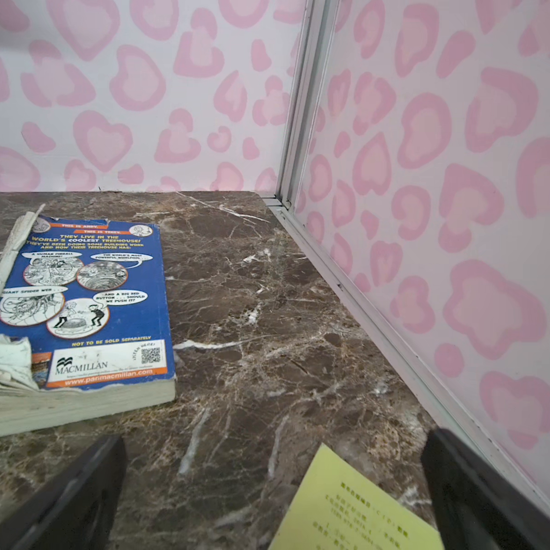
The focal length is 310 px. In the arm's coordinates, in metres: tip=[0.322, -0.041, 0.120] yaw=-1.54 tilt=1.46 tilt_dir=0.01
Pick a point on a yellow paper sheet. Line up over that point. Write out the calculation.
Yellow paper sheet: at (347, 508)
Where the gripper would land: below the image
Error right in the image ~ 0.060 m
Error up in the image ~ 0.030 m
Image right, in the arm's axes = (cos(yaw), sin(yaw)) = (cos(-1.54), sin(-1.54)) = (0.031, -1.000)
Image up, in the arm's axes = (-sin(yaw), cos(yaw)) = (1.000, 0.031)
Move = error right * image right + error up * image up = 0.060 * (0.031, -1.000) + 0.030 * (1.000, 0.031) = (0.032, -0.059) m
Goal = tip + move = (0.322, -0.041) + (0.032, -0.059) = (0.354, -0.100) m
Distance to move = sqrt(0.032**2 + (-0.059)**2) = 0.067 m
Already lined up (within 0.02 m)? 0.067 >= 0.02, so no
